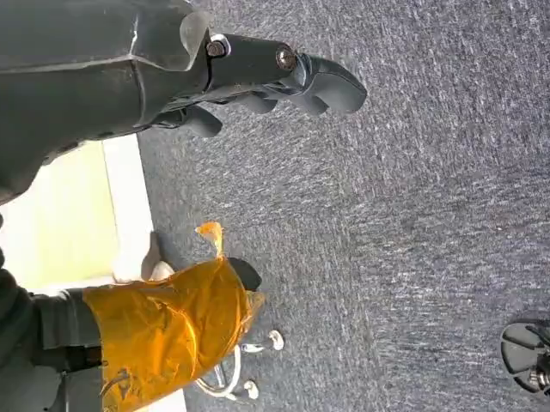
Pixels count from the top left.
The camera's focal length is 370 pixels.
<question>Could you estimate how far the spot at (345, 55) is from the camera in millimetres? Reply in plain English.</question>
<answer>I'd say 601 mm.</answer>
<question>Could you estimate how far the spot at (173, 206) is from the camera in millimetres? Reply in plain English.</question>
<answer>I'd say 1036 mm.</answer>
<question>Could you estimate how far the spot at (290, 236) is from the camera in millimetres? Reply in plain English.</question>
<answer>I'd say 734 mm.</answer>
